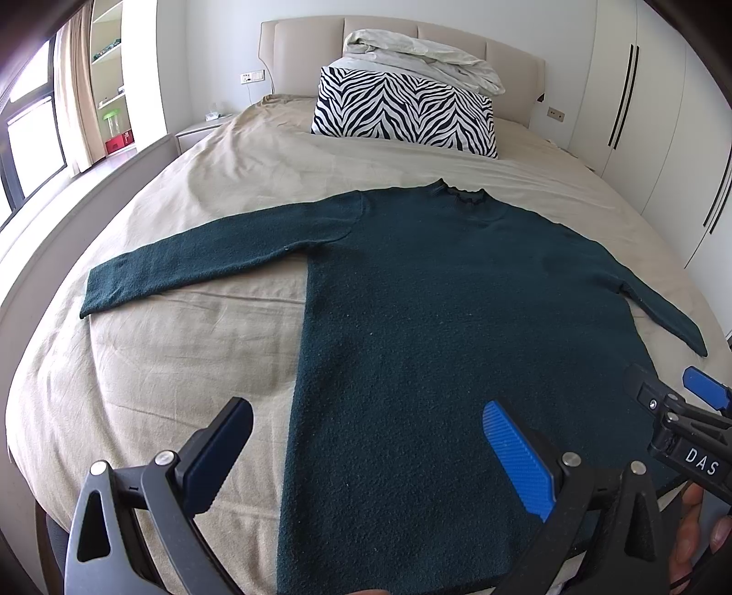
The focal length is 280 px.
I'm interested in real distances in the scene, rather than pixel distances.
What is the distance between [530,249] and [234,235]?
1.435 ft

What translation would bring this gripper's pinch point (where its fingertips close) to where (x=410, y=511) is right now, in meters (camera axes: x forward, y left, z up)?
(0.034, -0.032, -0.102)

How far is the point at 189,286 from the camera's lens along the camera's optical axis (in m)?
0.286

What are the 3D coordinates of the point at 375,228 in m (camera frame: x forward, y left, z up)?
(0.374, -0.014, 0.123)

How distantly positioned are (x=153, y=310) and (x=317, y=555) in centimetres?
29.9

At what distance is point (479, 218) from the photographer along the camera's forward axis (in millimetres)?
426

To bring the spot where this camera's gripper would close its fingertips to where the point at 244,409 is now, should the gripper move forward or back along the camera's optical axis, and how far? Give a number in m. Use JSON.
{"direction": "back", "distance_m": 0.033}

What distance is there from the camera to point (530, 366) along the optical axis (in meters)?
0.244

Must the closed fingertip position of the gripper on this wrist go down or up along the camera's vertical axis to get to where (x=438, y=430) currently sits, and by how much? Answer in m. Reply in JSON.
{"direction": "down", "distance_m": 0.054}

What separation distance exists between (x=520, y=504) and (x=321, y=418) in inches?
6.95

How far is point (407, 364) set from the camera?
0.244 metres

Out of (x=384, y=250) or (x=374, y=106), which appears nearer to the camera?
(x=384, y=250)

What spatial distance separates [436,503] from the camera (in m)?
0.167

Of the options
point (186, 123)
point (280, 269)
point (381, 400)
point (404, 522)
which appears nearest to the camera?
point (404, 522)

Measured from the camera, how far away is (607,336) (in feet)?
0.872

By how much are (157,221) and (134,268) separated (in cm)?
14.8

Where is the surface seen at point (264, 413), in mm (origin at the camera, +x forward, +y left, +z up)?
(212, 83, -79)

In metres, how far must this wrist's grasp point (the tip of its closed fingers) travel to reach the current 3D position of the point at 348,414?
0.091

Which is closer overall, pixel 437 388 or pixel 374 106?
pixel 437 388

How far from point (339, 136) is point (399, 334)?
765mm

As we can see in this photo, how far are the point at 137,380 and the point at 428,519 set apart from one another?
287 millimetres

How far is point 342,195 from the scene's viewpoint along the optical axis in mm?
424

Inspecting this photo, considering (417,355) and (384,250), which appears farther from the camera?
(384,250)

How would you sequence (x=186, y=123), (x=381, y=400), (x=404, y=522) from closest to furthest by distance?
(x=404, y=522) → (x=381, y=400) → (x=186, y=123)

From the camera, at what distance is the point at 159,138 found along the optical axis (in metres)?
1.192

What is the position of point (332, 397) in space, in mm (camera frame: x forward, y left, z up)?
(220, 26, -64)

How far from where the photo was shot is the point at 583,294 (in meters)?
0.314
